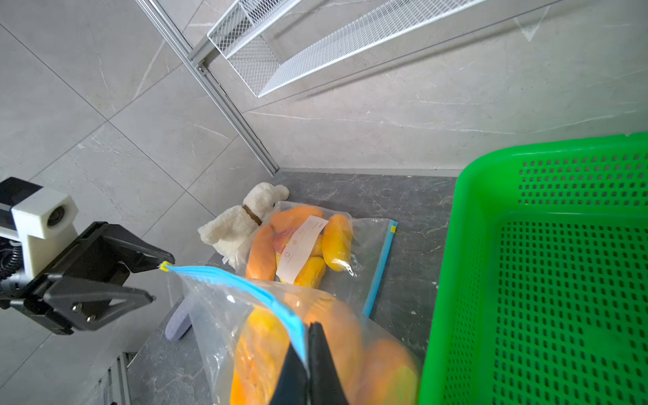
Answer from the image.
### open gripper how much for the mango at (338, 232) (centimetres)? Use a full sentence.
A gripper closing on the mango at (338, 232) needs an opening of about 5.5cm.

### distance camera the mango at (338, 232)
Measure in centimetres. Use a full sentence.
Measured from the camera, the mango at (338, 232) is 43.8cm away.

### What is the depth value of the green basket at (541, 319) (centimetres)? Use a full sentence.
Relative to the camera, the green basket at (541, 319) sits at a depth of 25.6cm.

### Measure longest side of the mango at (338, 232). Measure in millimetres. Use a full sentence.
The physical length of the mango at (338, 232) comes to roughly 107mm.

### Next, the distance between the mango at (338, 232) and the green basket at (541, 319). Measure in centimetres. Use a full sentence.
The mango at (338, 232) and the green basket at (541, 319) are 28.6cm apart.

